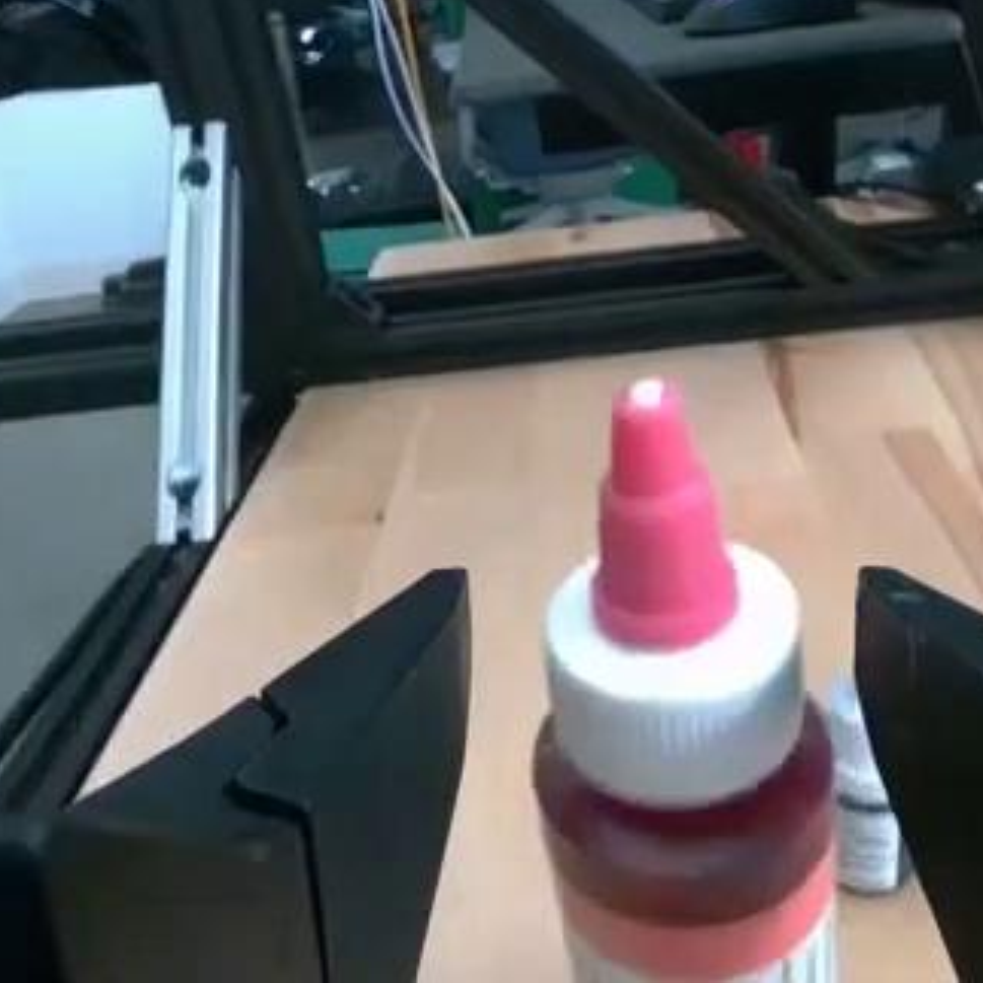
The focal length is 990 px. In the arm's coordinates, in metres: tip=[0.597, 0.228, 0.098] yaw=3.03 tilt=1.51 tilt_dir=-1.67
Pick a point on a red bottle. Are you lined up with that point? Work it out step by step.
Red bottle: at (671, 728)
Where the gripper would land, going straight down: below the picture
Offset right in the picture ~ -0.002 m
Offset up in the picture ~ -0.017 m, ignoring height (the point only appears above the landing spot because of the viewpoint)
Picture right, in the arm's axes = (cos(yaw), sin(yaw)) = (cos(3.03), sin(3.03)) = (-0.994, 0.111)
Picture up, in the arm's axes = (-sin(yaw), cos(yaw)) = (-0.111, -0.994)
Move = offset right * picture right + offset up * picture up = -0.002 * (-0.994, 0.111) + (-0.017) * (-0.111, -0.994) = (0.004, 0.017) m
Goal = tip + move = (0.597, 0.228) + (0.004, 0.017) = (0.601, 0.245) m
Length of the move = sqrt(0.004**2 + 0.017**2) = 0.017 m
Lined up (within 0.02 m)? 0.017 < 0.02, so yes
